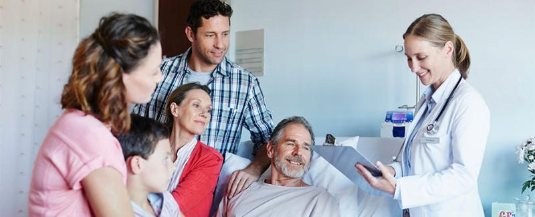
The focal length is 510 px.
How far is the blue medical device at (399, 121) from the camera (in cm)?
312.5
